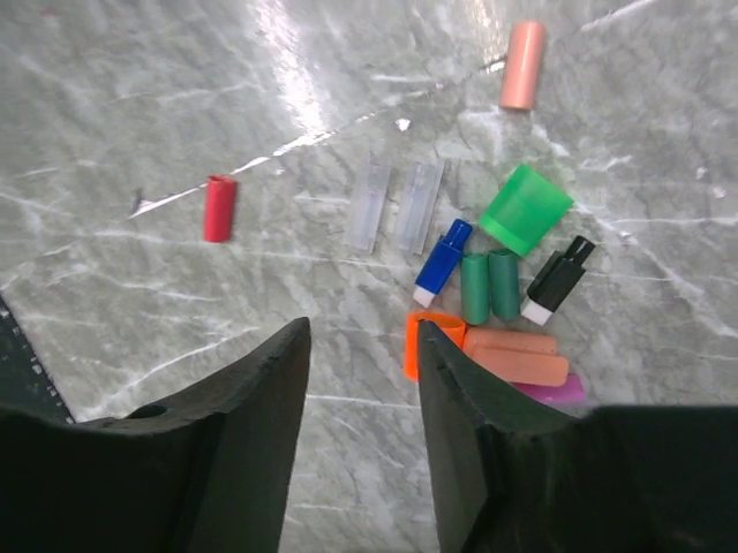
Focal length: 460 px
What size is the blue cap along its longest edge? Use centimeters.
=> 3.4
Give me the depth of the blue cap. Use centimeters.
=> 19.7
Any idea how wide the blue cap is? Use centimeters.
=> 1.2
